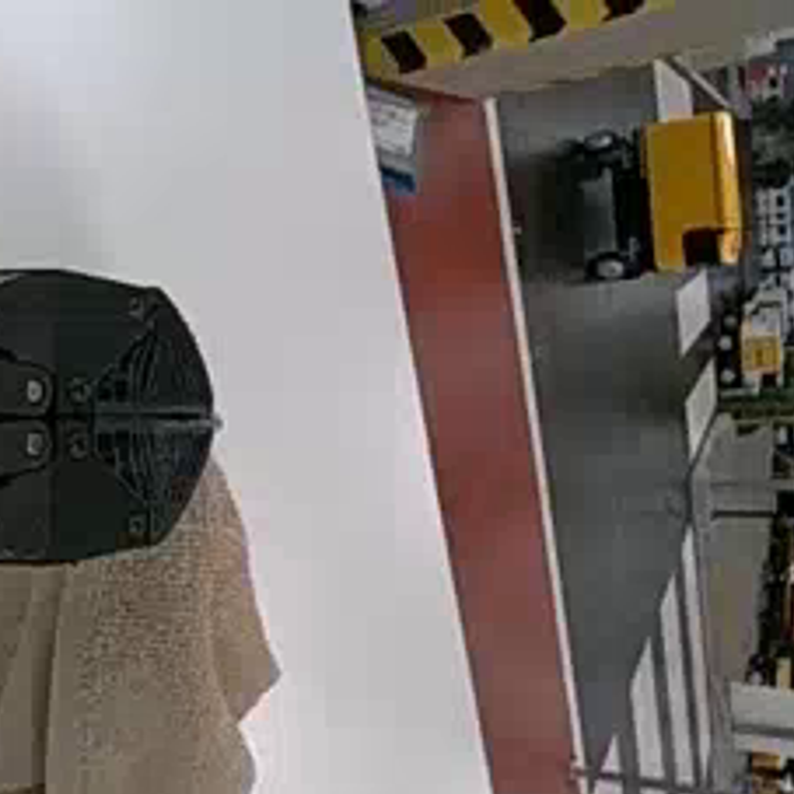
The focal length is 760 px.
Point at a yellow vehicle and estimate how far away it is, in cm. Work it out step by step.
Pixel: (659, 176)
Edges: (651, 128), (670, 271)
Size in the image = sqrt((670 - 651)**2 + (271 - 128)**2) = 144 px
Real size ~ 70.0 cm
Distance = focal length * real size / size in the image = 760 * 70.0 / 144 = 369.4 cm
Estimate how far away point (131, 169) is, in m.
0.348
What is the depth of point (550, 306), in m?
3.420
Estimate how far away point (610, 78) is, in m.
4.668
